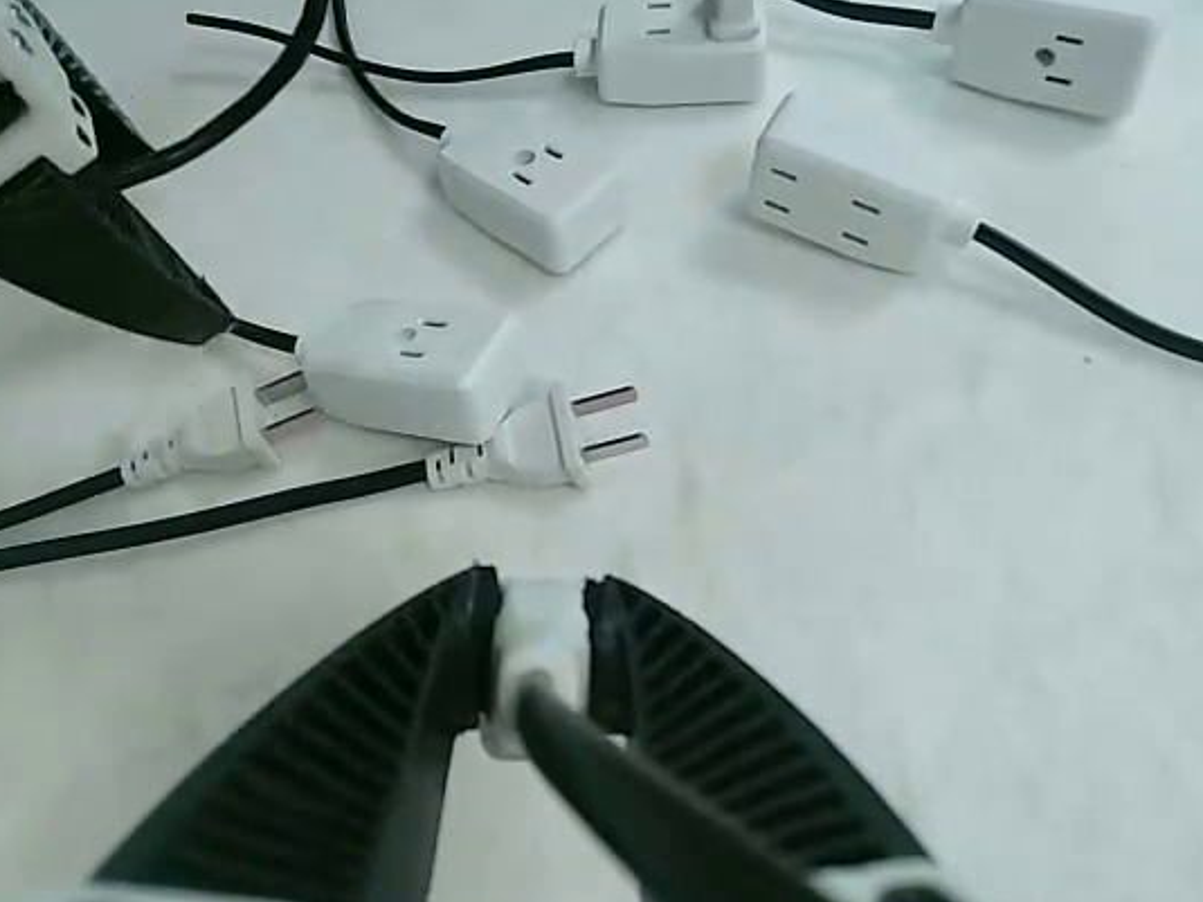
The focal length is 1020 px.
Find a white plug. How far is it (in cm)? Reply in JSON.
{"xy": [659, 52], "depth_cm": 26.4}
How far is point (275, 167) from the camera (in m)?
0.297
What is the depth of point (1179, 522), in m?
0.208
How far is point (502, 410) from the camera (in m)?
0.238
